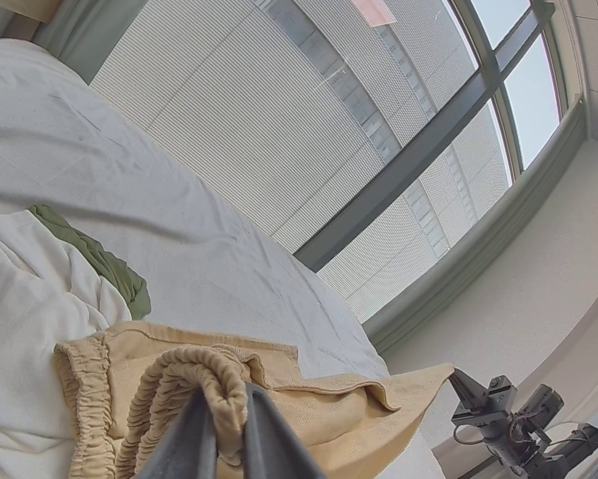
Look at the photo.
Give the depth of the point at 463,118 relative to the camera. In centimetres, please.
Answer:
Approx. 140.9 centimetres.
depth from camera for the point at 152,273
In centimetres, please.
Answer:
Approx. 35.3 centimetres.
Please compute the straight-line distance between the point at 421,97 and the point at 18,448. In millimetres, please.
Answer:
Approx. 1811 millimetres.
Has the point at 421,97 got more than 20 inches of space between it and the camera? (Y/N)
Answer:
Y.
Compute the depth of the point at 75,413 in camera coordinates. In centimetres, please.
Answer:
Approx. 11.1 centimetres.
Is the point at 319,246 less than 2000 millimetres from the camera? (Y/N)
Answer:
Y.
